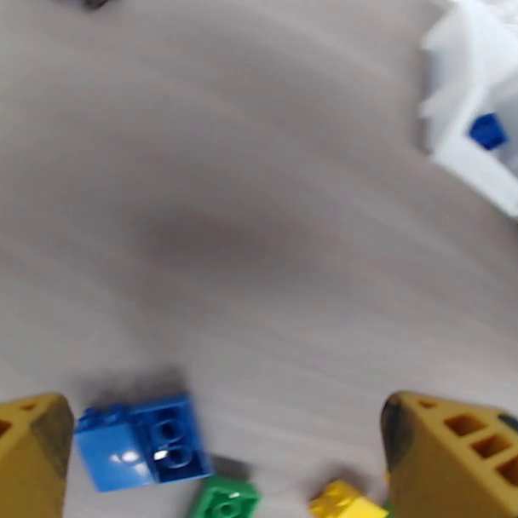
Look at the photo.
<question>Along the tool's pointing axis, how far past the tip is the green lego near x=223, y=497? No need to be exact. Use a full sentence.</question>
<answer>In the pointing direction, the distance still to close between the jaws and the green lego near x=223, y=497 is 1 inch.</answer>
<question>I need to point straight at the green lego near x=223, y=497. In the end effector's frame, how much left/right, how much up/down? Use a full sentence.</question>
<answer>To line the gripper up with the green lego near x=223, y=497 in its own frame, it should move 0.001 m left and 0.119 m down.</answer>
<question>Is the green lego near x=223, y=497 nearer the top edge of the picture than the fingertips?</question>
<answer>No.</answer>
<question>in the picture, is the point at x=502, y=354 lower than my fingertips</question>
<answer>No.</answer>
